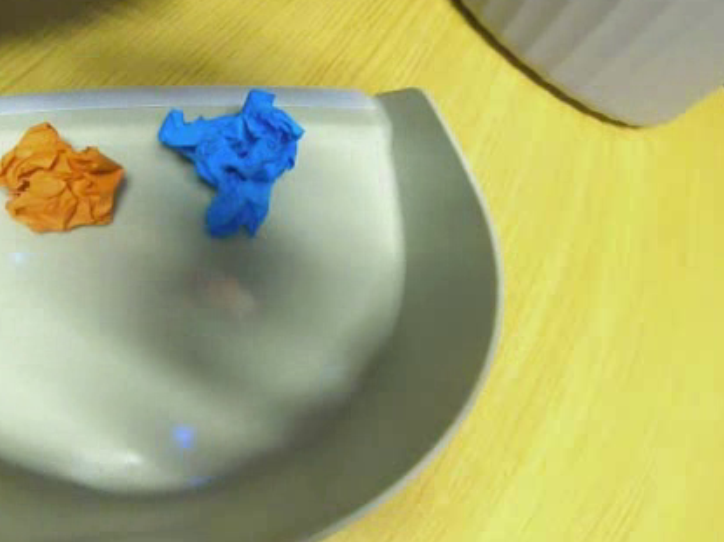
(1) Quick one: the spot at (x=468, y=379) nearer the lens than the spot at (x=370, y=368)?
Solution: Yes.
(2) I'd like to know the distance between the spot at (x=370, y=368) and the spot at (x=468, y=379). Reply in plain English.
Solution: The estimated distance from the spot at (x=468, y=379) to the spot at (x=370, y=368) is 0.038 metres.
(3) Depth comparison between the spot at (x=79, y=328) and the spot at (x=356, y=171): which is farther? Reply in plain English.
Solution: Of the spot at (x=79, y=328) and the spot at (x=356, y=171), the camera is farther from the spot at (x=356, y=171).
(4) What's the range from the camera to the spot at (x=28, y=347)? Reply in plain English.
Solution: The spot at (x=28, y=347) lies at roughly 0.133 metres from the camera.
